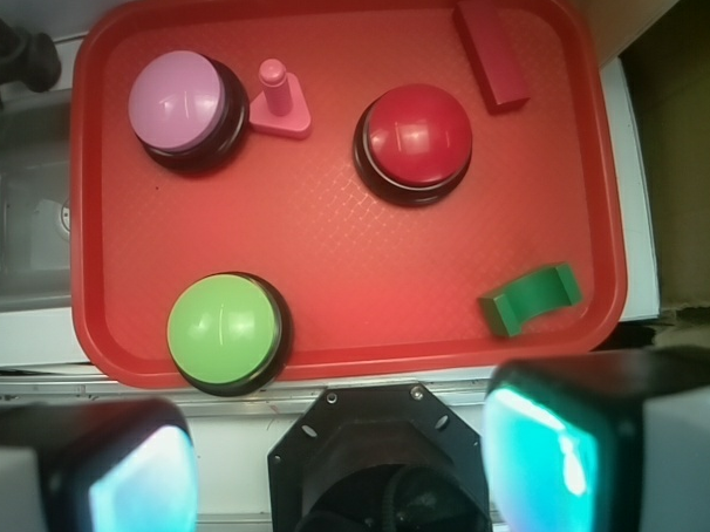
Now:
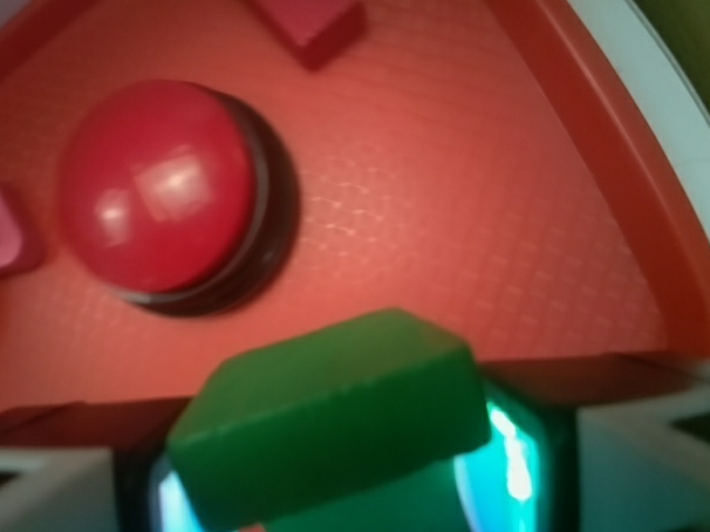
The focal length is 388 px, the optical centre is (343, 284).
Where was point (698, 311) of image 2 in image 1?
[611, 289]
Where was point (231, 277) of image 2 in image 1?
[431, 191]
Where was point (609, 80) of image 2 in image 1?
[614, 182]
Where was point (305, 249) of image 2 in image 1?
[456, 195]
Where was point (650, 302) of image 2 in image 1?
[592, 282]
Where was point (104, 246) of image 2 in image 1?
[397, 152]
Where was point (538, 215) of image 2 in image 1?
[561, 225]
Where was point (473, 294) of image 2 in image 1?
[522, 247]
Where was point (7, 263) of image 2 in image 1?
[297, 130]
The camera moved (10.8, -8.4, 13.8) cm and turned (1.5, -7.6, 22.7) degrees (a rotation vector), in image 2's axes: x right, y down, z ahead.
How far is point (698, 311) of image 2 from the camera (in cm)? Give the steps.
Same point in image 1: (611, 289)
Lens distortion: too large to triangulate
Estimated depth ≈ 11.6 cm
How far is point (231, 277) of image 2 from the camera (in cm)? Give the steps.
Same point in image 1: (431, 191)
Lens distortion: small
Without the rotation = (431, 191) rotated by (-1.5, 7.6, -22.7) degrees = (442, 161)
Shift in x = 442 − 231 = 211 px
Pixels from centre = 442 − 343 = 99 px
Depth = (focal length × move right − pixels from centre × move ahead) / shift = (388 × 10.8 − 99 × 13.8) / 211 = (4190.4 − 1366.2) / 211 = 2824.2 / 211 = 13.4 cm
